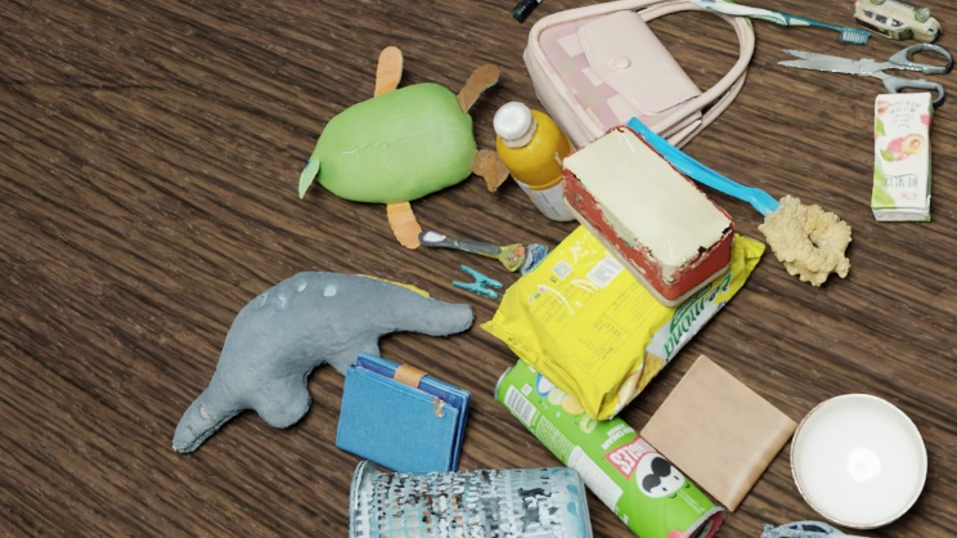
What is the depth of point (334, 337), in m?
1.190
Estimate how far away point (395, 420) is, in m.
1.152
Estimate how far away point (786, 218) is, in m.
1.117
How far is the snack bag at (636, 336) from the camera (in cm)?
113.0
